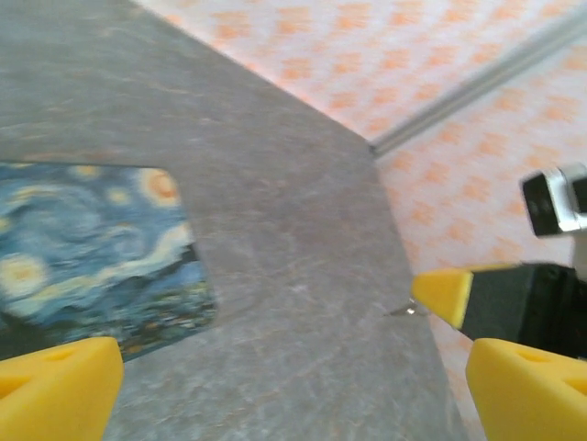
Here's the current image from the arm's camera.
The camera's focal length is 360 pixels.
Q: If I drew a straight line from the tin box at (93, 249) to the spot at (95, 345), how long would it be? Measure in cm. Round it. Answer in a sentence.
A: The segment joining the tin box at (93, 249) and the spot at (95, 345) has a length of 15 cm.
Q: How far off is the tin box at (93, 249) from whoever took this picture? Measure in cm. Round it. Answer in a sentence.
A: Measured from the camera, the tin box at (93, 249) is 22 cm away.
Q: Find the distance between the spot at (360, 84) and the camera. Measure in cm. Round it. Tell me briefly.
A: The depth of the spot at (360, 84) is 71 cm.
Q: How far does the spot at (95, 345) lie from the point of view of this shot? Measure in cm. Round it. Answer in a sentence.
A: From the viewpoint of this photo, the spot at (95, 345) is 8 cm away.
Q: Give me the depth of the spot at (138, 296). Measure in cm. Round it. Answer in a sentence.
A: The camera sees the spot at (138, 296) at a depth of 23 cm.
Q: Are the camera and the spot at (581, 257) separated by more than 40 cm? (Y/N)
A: N.
